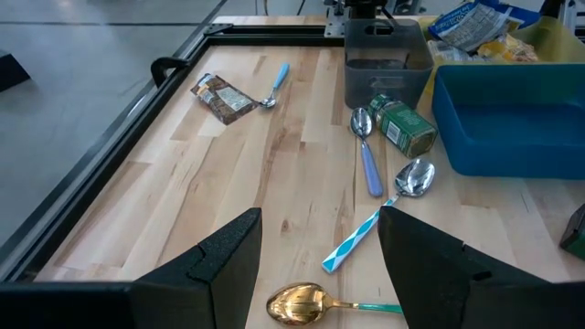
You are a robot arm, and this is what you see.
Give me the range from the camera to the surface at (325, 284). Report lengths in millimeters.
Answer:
About 311 mm.
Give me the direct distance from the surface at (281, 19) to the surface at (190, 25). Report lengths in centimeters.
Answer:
About 260.0 cm.
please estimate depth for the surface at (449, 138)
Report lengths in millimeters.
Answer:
About 416 mm.
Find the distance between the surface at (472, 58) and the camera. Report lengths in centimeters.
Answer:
About 52.7 cm.
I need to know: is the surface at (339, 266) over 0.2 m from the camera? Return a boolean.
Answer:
True
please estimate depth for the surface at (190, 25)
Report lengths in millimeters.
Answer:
About 2930 mm.
